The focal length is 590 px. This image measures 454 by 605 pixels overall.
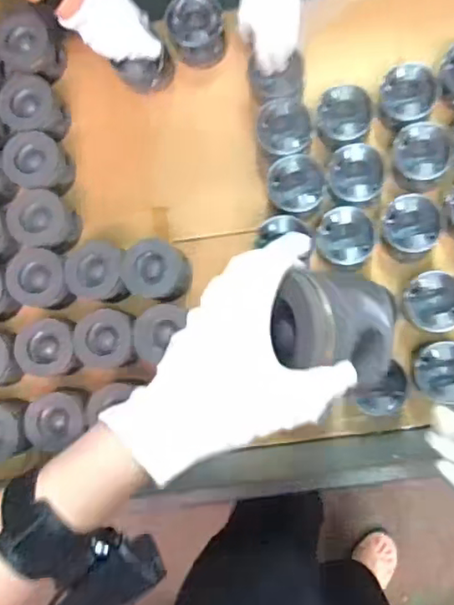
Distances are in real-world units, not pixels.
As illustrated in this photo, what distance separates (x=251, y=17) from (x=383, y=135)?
0.28 metres

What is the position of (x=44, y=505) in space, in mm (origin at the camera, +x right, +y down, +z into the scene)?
(-97, 111, 337)

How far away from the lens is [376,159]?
869 mm

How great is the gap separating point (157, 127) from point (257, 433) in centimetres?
74.6

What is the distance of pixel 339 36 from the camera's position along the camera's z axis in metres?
0.93

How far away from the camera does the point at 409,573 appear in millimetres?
1249

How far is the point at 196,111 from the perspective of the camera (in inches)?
38.58

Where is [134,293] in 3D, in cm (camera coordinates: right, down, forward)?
(-13.4, -1.4, 91.6)

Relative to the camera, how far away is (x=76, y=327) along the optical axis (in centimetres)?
91.3

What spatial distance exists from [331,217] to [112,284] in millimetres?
345

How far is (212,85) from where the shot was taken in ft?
3.18

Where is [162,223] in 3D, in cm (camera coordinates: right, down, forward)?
(-10.0, -13.1, 99.1)

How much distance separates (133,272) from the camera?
2.989ft

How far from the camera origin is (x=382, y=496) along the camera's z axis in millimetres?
1336

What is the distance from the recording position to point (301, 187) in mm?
898
